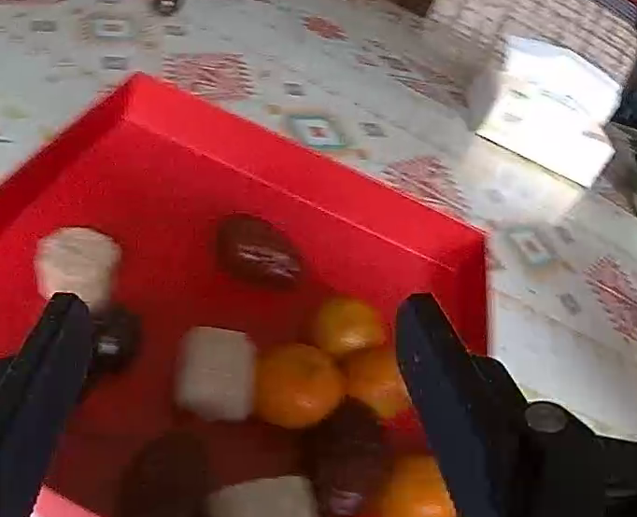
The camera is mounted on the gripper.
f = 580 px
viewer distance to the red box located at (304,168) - 32.5 cm
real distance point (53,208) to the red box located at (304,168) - 14.1 cm
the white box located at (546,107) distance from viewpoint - 48.9 cm
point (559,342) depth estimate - 34.8 cm
